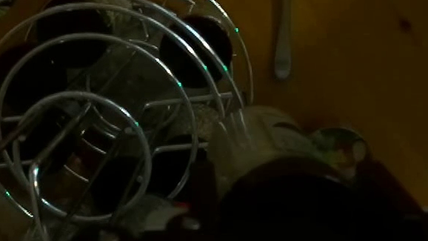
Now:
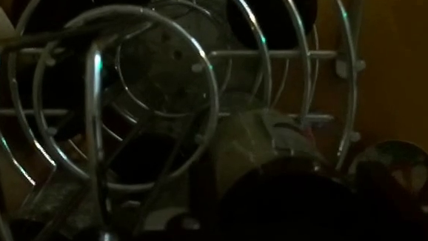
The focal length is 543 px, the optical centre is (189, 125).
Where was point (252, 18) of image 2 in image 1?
[172, 76]
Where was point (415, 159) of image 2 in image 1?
[353, 137]
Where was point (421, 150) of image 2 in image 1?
[354, 132]
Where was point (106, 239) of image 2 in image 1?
on the gripper
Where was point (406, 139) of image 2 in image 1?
[345, 122]
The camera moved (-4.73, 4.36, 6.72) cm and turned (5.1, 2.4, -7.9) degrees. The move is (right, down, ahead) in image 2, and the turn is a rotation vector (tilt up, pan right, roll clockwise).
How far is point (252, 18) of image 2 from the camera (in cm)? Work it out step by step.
Match in image 1: (172, 76)
Lens distortion: small
Without the rotation = (172, 76) rotated by (-5.1, -2.4, 7.9) degrees = (153, 121)
Parallax in y = 121 − 18 = 103 px
Pixels from centre = 121 − 125 = -4 px
Depth = (focal length × move down − pixels from centre × move ahead) ÷ parallax = (543 × 4.36 − (-4) × 6.72) ÷ 103 = (2367.48 − (-26.88)) ÷ 103 = 2394.36 ÷ 103 = 23.2 cm
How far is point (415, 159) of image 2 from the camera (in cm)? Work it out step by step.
Match in image 1: (353, 137)
Lens distortion: small
Without the rotation = (353, 137) rotated by (-5.1, -2.4, 7.9) degrees = (323, 206)
Parallax in x = 323 − 415 = -92 px
Pixels from centre = 323 − 189 = 134 px
Depth = (focal length × move right − pixels from centre × move ahead) ÷ parallax = (543 × (-4.73) − 134 × 6.72) ÷ (-92) = (-2568.39 − 900.48) ÷ (-92) = -3468.87 ÷ (-92) = 37.7 cm
